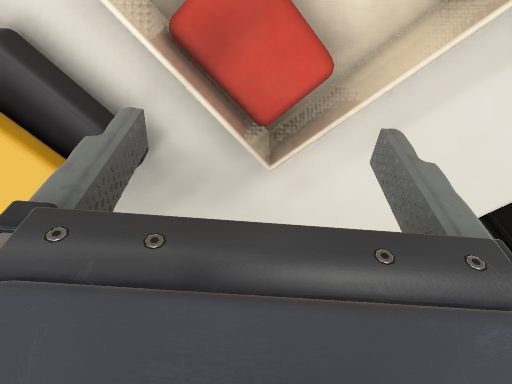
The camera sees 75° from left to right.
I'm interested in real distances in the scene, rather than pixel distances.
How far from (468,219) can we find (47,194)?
131mm

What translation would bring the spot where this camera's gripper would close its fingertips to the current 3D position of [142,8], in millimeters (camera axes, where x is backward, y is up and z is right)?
(-25, 76, -67)

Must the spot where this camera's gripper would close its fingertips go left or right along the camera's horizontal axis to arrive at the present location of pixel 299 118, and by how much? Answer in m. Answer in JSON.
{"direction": "right", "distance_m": 0.028}

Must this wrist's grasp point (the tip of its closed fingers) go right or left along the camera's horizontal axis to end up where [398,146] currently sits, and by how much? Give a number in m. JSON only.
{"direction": "right", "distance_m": 0.059}

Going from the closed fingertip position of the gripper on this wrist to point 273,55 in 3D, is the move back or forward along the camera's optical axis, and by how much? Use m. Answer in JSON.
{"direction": "forward", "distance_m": 0.028}

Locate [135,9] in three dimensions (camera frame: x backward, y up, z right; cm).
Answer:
(-17.9, 9.8, -6.5)

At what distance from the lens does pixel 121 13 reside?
6.45 inches

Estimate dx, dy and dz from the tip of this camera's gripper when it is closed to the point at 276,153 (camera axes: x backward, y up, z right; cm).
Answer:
(-6.1, -0.1, 1.1)

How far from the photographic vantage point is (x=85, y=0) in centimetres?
20.8

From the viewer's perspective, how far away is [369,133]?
0.26 m

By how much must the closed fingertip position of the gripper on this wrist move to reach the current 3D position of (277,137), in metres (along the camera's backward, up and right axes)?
(-0.076, 0.012, 0.012)

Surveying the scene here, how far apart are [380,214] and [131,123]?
24.8 cm

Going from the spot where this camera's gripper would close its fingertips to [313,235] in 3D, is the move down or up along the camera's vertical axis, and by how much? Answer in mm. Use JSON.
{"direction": "down", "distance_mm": 37}

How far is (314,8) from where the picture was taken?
20.5 cm

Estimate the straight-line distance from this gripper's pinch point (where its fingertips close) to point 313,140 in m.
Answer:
0.05

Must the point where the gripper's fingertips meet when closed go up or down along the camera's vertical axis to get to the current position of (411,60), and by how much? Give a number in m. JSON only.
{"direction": "up", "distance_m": 0.046}

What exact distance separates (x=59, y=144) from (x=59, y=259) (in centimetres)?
20.7

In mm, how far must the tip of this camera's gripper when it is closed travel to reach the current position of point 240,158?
117

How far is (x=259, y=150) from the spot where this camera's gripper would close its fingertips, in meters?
0.06

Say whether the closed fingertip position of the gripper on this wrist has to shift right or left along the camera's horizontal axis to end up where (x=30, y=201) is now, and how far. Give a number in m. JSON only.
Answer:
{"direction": "left", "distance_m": 0.065}
